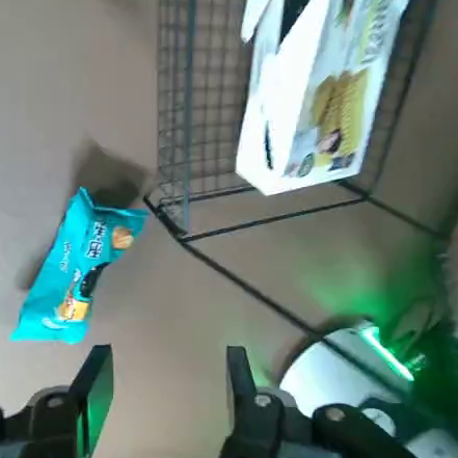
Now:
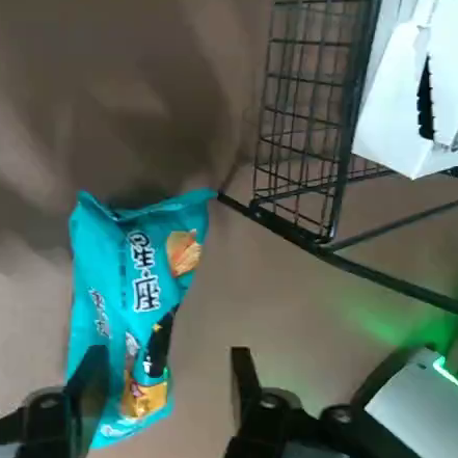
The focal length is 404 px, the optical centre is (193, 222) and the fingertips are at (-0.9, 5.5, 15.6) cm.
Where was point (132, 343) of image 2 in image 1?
[77, 274]
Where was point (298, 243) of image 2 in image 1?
[173, 235]
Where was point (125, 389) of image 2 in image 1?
[64, 301]
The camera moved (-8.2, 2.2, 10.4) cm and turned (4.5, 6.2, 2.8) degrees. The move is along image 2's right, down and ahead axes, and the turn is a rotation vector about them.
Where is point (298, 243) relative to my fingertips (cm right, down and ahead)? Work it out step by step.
Match in image 1: (173, 235)
Lens distortion: small
Corrected for the turn = (173, 235) rotated by (-4.5, -6.2, -2.8) degrees = (130, 269)
Disparity in x = 130 - 298 = -168 px
Pixels from centre = 130 - 193 = -63 px
Depth = (focal length × move right - pixels from centre × move ahead) / disparity = (404 × (-8.2) - (-63) × 10.4) / (-168) = (-3312.8 - (-655.2)) / (-168) = -2657.6 / (-168) = 15.8 cm
Right of the camera = (x - centre x) × depth / focal length = (298 - 193) × 15.8 / 404 = 4.1 cm
Down from the camera = (y - centre y) × depth / focal length = (243 - 222) × 15.8 / 404 = 0.8 cm
Offset = (right, down, depth) - fingertips = (4.1, 0.8, 15.8) - (-0.9, 5.5, 15.6) = (5.0, -4.7, 0.2) cm
Is that point where the fingertips would close? no
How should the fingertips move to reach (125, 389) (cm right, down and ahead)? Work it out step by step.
Match in image 1: (64, 301)
Lens distortion: small
Corrected for the turn = (64, 301) rotated by (-4.5, -6.2, -2.8) degrees = (16, 346)
Disparity in x = 16 - 125 = -109 px
Pixels from centre = 16 - 193 = -177 px
Depth = (focal length × move right - pixels from centre × move ahead) / disparity = (404 × (-8.2) - (-177) × 10.4) / (-109) = (-3312.8 - (-1840.8)) / (-109) = -1472 / (-109) = 13.5 cm
Right of the camera = (x - centre x) × depth / focal length = (125 - 193) × 13.5 / 404 = -2.3 cm
Down from the camera = (y - centre y) × depth / focal length = (389 - 222) × 13.5 / 404 = 5.6 cm
Offset = (right, down, depth) - fingertips = (-2.3, 5.6, 13.5) - (-0.9, 5.5, 15.6) = (-1.4, 0.1, -2.1) cm
Is that point where the fingertips would close? yes
